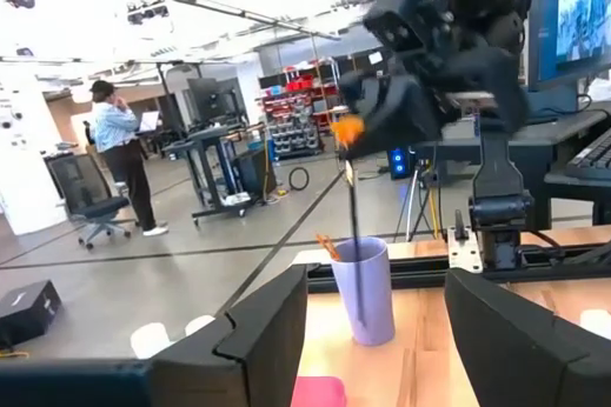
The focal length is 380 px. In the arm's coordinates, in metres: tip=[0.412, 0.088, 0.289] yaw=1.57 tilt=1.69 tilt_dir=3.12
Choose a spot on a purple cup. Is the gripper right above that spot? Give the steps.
Purple cup: pixel (364, 288)
Spot straight below the gripper: below the picture
Offset right in the picture ≈ -0.015 m
Offset up in the picture ≈ 0.341 m
Picture right, in the arm's axes = (cos(yaw), sin(yaw)) = (cos(1.57), sin(1.57)) = (0.001, 1.000)
Picture up, in the arm's axes = (-sin(yaw), cos(yaw)) = (-1.000, 0.001)
Move = offset right * picture right + offset up * picture up = -0.015 * (0.001, 1.000) + 0.341 * (-1.000, 0.001) = (-0.341, -0.015) m
Target = tip + move = (0.412, 0.088) + (-0.341, -0.015) = (0.071, 0.073) m
Length of the move = sqrt((-0.341)^2 + (-0.015)^2) = 0.341 m
Lined up (within 0.02 m)? 0.341 >= 0.02, so no
